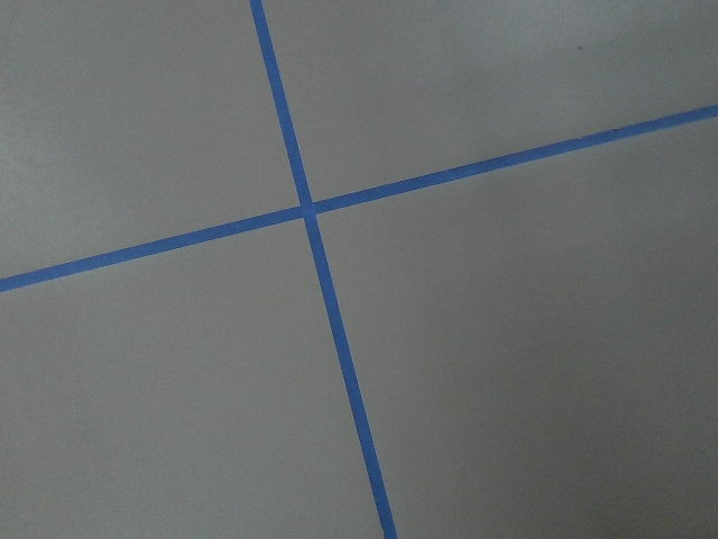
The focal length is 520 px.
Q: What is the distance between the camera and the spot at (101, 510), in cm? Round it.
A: 40
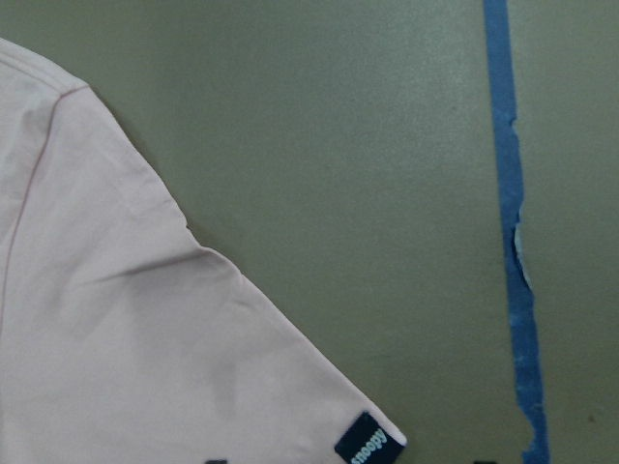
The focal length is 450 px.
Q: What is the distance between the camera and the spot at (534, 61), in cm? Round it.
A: 19
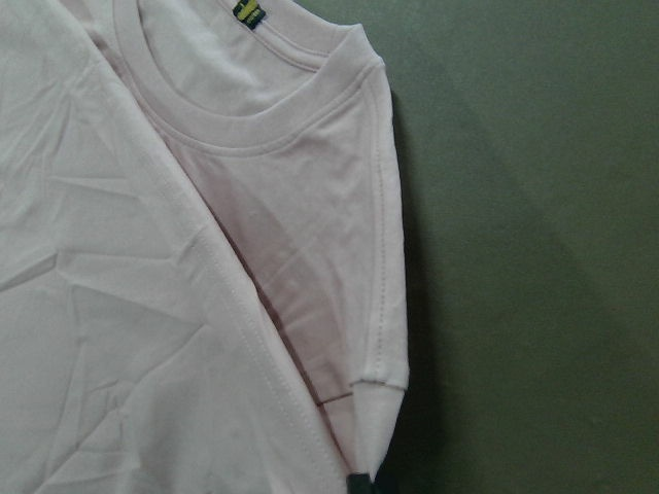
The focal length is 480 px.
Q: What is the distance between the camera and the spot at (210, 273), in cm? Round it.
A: 23
